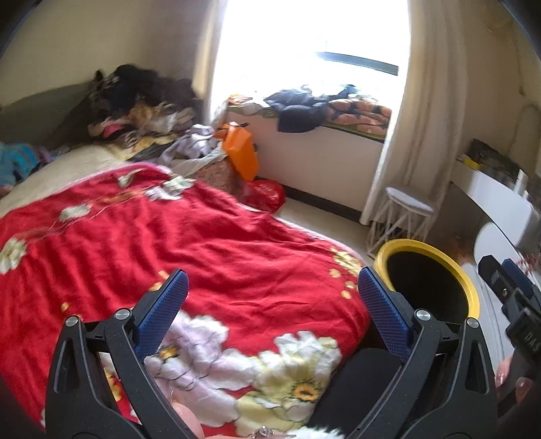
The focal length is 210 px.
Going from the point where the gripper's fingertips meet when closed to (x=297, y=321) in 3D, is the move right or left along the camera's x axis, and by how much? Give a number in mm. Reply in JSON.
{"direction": "right", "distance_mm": 34}

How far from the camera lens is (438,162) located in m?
0.978

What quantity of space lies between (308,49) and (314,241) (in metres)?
2.306

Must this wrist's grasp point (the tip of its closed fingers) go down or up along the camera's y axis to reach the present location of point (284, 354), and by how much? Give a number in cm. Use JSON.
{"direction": "down", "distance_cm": 11.9}

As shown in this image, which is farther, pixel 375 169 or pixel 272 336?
pixel 375 169

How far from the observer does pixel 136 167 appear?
1.986 feet

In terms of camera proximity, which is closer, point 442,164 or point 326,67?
point 442,164

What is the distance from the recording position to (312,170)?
5.155ft

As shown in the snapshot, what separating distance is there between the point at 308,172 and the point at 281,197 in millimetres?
291

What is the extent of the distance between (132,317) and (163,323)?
1.8 cm

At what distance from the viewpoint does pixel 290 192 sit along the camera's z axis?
174.2 centimetres

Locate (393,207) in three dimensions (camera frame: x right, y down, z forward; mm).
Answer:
(730, -48, 1084)

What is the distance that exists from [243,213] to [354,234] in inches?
45.47

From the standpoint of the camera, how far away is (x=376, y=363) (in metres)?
0.197

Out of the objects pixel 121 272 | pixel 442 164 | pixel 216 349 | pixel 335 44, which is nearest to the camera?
pixel 216 349

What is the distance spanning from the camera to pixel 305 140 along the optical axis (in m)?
1.492

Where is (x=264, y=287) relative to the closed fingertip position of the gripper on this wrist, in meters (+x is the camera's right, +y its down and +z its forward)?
(-0.007, 0.068, 0.152)

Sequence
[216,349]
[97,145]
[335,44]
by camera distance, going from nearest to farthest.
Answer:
[216,349] < [97,145] < [335,44]

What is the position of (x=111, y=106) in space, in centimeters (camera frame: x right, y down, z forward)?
(-117.7, -80.2, 104.2)

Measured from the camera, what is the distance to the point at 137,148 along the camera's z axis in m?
1.310

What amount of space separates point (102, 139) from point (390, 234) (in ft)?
7.667

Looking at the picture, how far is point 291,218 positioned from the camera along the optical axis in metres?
1.488

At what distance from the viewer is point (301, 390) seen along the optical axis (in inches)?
6.43

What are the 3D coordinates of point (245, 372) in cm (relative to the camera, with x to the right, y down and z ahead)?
(-2.5, 15.8, 16.3)

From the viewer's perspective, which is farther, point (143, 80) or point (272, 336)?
point (143, 80)

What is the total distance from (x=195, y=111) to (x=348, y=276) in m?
1.848

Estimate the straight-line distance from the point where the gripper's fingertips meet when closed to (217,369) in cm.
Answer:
13.4
